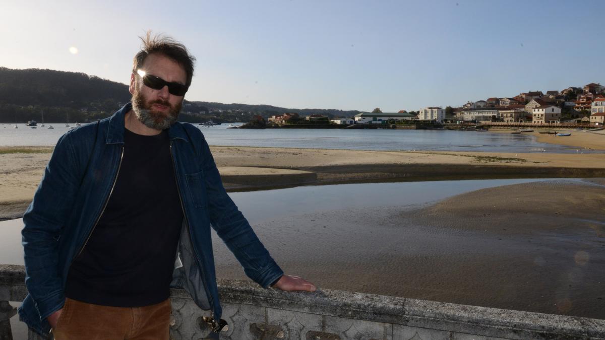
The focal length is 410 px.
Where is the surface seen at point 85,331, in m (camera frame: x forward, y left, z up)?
(2.07, 1.09, -0.81)

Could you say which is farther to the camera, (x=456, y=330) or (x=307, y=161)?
(x=307, y=161)

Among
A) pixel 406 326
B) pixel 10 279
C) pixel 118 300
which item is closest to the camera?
pixel 118 300

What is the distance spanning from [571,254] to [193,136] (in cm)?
890

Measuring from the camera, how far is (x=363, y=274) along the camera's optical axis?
758cm

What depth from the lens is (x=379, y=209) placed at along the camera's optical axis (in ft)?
42.7

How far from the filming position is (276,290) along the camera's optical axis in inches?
104

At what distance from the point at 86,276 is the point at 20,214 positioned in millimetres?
11872

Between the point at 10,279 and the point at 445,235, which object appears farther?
the point at 445,235

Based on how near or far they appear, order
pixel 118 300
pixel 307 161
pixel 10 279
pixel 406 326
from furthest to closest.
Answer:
pixel 307 161 → pixel 10 279 → pixel 406 326 → pixel 118 300

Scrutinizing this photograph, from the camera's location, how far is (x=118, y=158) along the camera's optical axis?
83.7 inches

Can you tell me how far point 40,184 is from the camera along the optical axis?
2.02 metres

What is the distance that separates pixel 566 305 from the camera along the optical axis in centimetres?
623

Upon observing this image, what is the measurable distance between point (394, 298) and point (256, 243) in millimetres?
932

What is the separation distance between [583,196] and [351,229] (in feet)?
31.3

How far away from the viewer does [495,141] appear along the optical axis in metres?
60.9

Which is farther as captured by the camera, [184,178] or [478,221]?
[478,221]

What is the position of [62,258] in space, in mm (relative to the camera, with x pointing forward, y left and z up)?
(2086, 1216, -449)

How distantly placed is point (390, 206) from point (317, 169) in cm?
799

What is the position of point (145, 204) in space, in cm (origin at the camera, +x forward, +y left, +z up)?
(217, 83, -18)

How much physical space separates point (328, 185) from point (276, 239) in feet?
28.1

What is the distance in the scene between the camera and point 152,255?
7.25 feet

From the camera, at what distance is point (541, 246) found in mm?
9047
